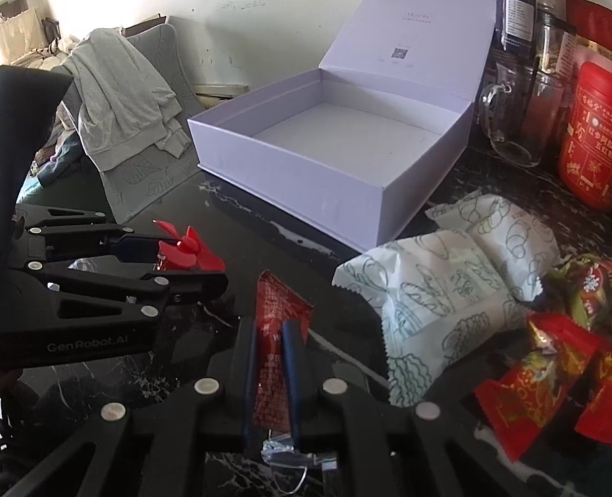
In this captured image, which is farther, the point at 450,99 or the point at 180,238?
the point at 450,99

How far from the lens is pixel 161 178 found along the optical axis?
76.2 centimetres

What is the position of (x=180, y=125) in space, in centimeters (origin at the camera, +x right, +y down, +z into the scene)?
(-37.4, -37.7, 82.1)

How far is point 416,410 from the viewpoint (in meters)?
0.066

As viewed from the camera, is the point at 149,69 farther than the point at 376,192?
Yes

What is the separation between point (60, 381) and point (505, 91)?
1.537 feet

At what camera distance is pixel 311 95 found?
1.282 ft

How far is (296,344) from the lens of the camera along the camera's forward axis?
96mm

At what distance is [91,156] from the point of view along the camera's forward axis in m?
0.617

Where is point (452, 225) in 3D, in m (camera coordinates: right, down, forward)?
(0.098, -0.015, 0.187)

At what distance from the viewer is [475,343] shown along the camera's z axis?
13.8 centimetres

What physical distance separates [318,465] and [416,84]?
1.218 ft

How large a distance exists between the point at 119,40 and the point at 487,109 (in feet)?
3.030

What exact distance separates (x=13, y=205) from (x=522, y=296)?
23.8 centimetres

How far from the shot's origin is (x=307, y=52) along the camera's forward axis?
0.642 m

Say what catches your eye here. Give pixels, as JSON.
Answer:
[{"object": "red snack packet", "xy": [275, 349]}]

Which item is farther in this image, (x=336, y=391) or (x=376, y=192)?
(x=376, y=192)

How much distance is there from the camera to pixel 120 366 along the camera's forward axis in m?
0.158
